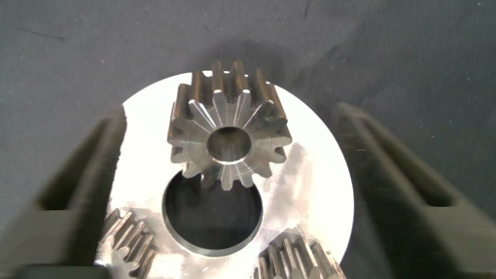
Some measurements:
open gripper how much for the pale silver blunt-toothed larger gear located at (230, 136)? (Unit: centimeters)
4.0 centimeters
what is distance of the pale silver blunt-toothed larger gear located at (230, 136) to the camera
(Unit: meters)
0.115 meters
